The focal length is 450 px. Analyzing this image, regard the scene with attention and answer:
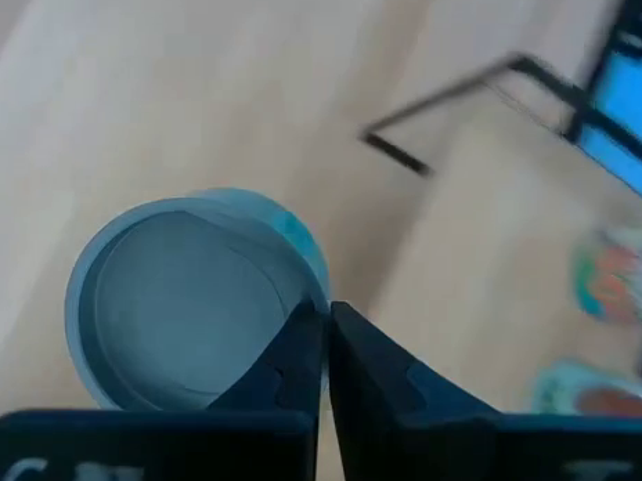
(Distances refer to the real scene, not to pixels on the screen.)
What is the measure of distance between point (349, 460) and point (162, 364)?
0.061 m

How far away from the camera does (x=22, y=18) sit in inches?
11.90

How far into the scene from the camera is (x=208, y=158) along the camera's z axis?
35.3 cm

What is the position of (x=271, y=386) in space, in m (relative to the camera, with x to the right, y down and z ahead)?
(-0.007, 0.021, 0.065)

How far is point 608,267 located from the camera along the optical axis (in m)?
0.282

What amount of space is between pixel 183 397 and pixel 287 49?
32.9cm

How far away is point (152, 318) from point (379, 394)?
75mm

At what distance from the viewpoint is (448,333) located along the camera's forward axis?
26.1 centimetres

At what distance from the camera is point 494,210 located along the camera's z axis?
10.71 inches

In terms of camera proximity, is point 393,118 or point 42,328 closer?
point 42,328

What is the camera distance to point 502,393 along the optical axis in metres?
0.275

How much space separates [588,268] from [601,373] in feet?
0.209

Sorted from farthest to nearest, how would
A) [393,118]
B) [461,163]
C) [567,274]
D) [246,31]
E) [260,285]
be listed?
[393,118], [246,31], [567,274], [461,163], [260,285]

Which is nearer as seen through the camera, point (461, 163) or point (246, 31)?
point (461, 163)

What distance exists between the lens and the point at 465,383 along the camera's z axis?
0.871 feet

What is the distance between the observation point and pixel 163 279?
116 mm

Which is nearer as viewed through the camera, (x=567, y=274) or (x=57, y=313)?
(x=567, y=274)

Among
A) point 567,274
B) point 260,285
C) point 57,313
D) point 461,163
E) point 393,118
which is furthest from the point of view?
point 393,118

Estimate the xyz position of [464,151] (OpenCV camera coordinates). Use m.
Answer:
(0.081, -0.051, 0.264)

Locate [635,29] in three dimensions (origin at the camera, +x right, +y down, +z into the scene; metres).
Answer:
(0.348, -0.235, 0.532)

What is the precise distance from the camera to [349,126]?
0.398 metres

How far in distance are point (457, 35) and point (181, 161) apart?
0.944ft

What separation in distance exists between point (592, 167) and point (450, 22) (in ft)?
0.709
